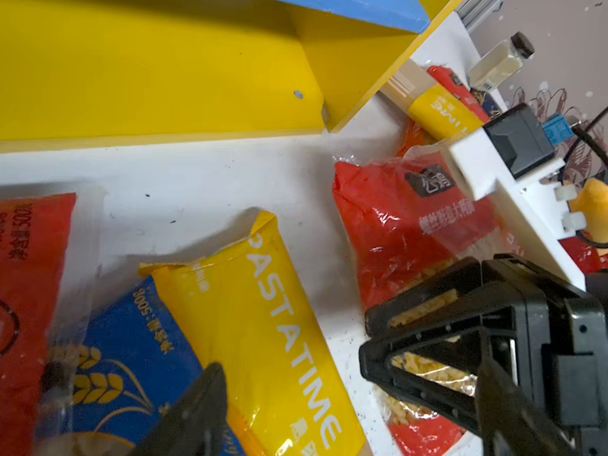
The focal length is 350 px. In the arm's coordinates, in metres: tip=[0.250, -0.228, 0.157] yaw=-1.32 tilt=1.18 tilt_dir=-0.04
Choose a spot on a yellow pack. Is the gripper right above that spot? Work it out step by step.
Yellow pack: pixel (235, 301)
Where the gripper would land: (199, 409)
Gap right in the picture ≈ 0.004 m
Gap up in the picture ≈ 0.051 m
Picture right, in the arm's axes = (cos(yaw), sin(yaw)) = (cos(-1.32), sin(-1.32)) = (0.248, -0.969)
Picture up, in the arm's axes = (-sin(yaw), cos(yaw)) = (0.969, 0.248)
Move = gap right * picture right + gap up * picture up = 0.004 * (0.248, -0.969) + 0.051 * (0.969, 0.248) = (0.050, 0.009) m
Goal = tip + move = (0.250, -0.228) + (0.050, 0.009) = (0.300, -0.219) m
Length of the move = sqrt(0.050^2 + 0.009^2) = 0.051 m
Lined up (within 0.02 m)? 0.051 >= 0.02, so no
